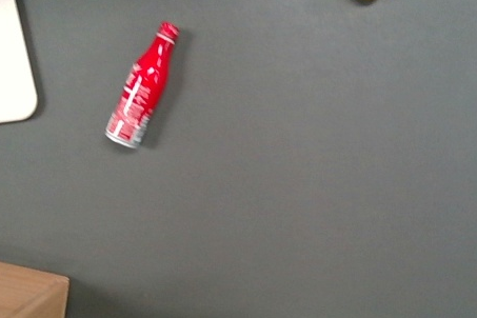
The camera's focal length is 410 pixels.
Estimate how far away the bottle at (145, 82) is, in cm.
59.2
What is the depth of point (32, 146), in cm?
65.1
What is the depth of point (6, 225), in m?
0.679
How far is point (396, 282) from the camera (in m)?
0.701
